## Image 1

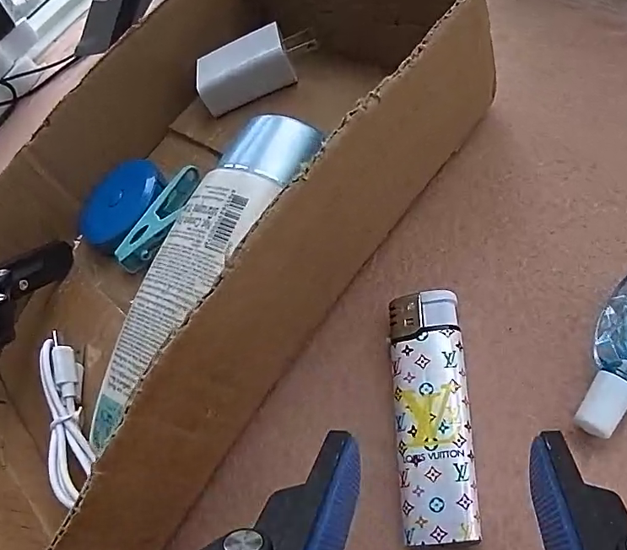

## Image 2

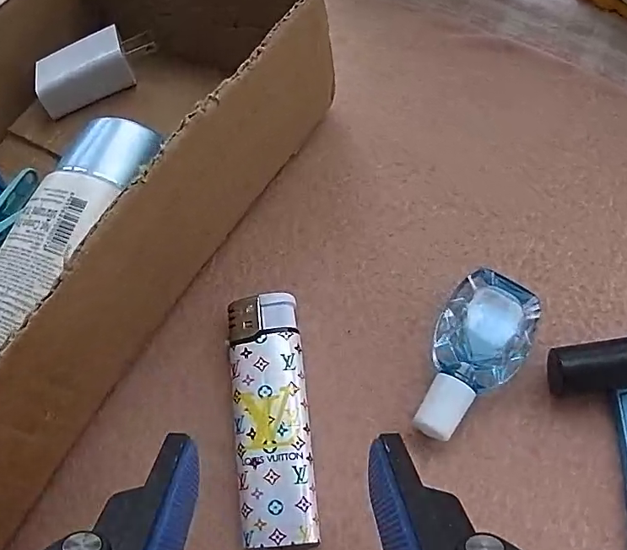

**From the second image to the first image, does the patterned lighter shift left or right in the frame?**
right

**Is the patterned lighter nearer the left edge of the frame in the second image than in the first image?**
yes

